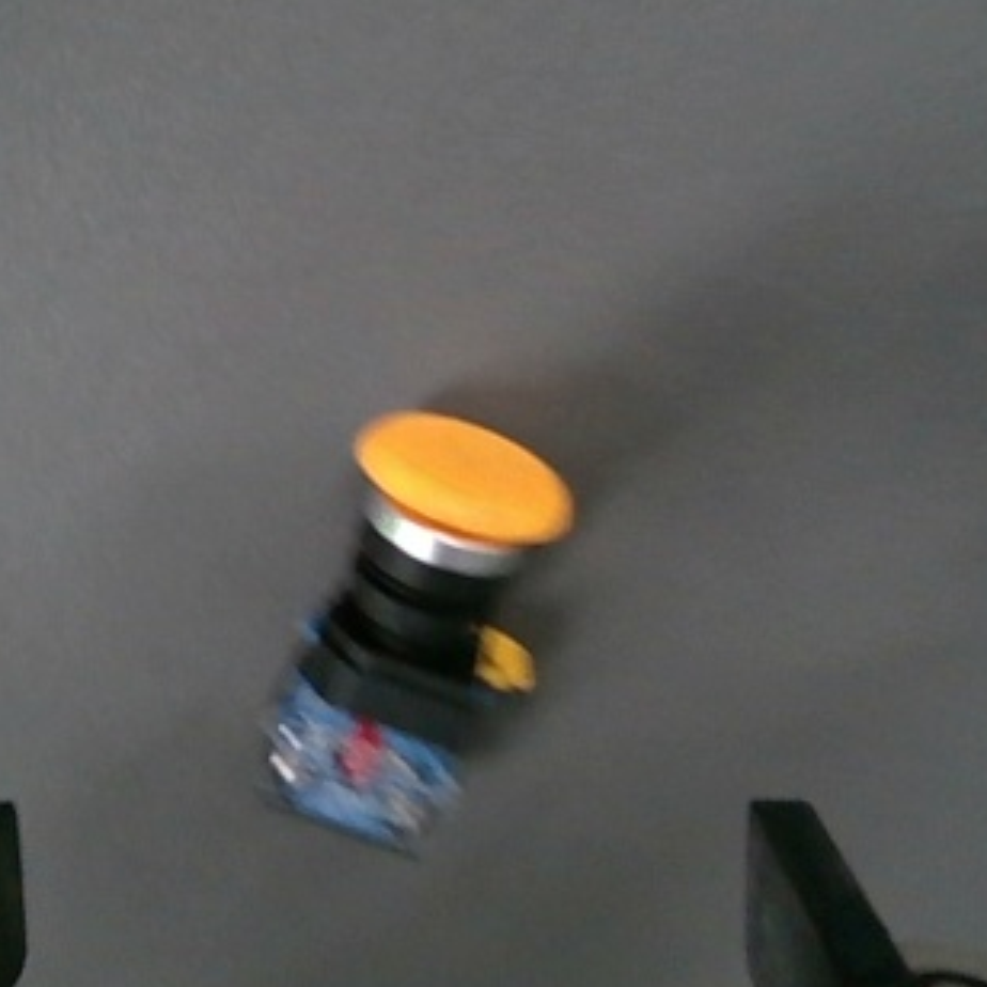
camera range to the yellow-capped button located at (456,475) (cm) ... 22.2
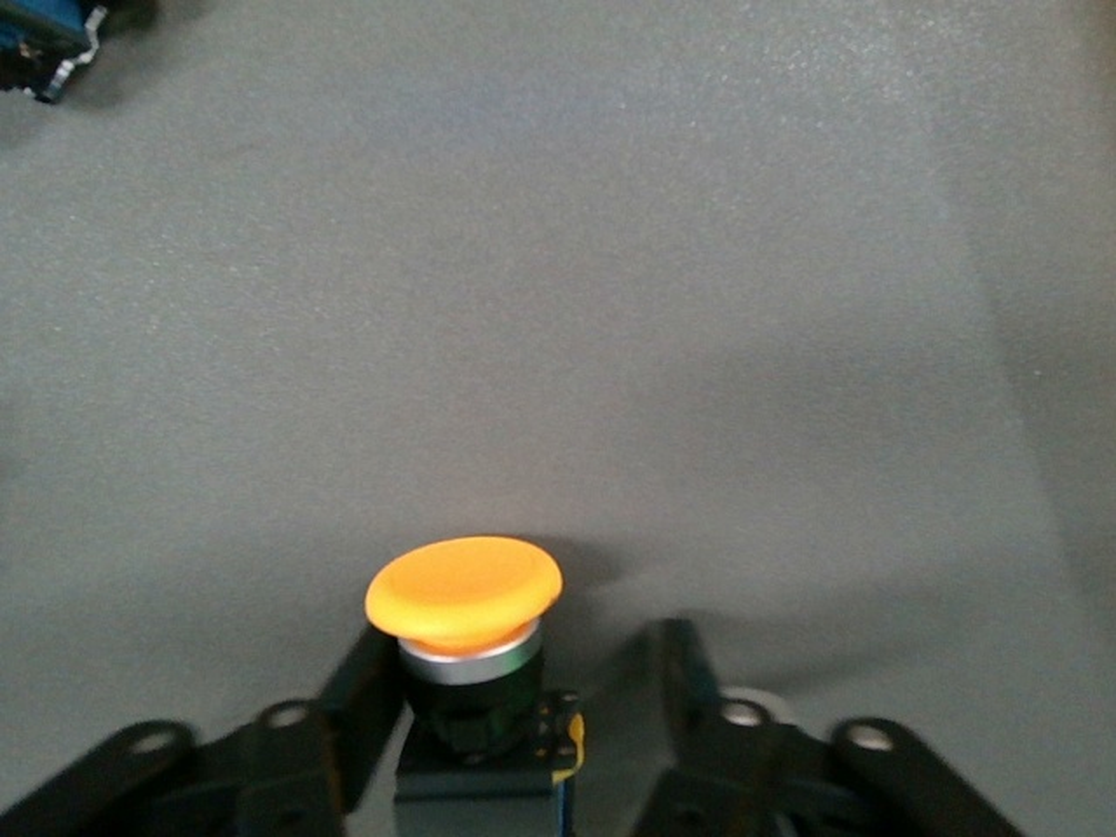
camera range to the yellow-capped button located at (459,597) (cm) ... 12.6
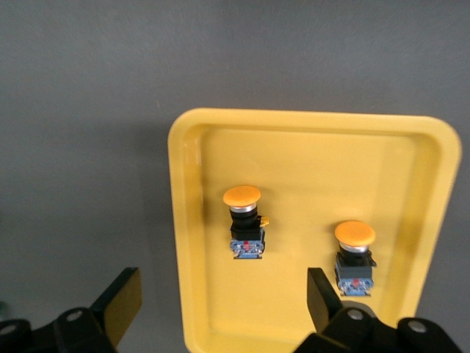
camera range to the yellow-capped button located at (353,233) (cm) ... 29.0
